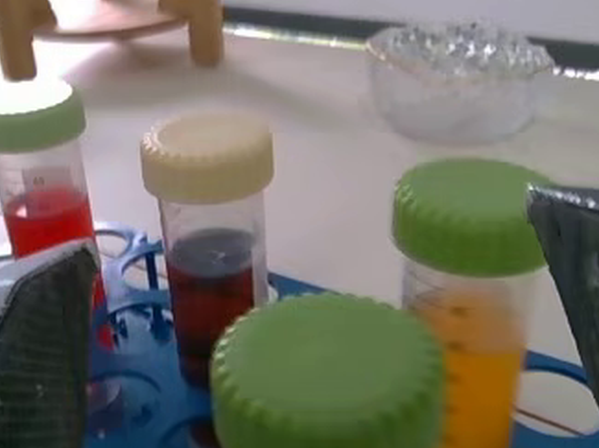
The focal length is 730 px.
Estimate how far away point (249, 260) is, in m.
0.20
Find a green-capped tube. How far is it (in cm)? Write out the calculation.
Position in the image: (327, 408)
Endpoints: (216, 430), (438, 410)
Span in the image = √((438 − 216)² + (430 − 410)²) = 223 px
Physical span ≈ 3.3 cm
Distance from the camera = focal length × physical span / span in the image = 730 × 3.3 / 223 = 10.8 cm
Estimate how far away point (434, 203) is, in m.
0.15
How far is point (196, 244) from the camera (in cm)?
19.0
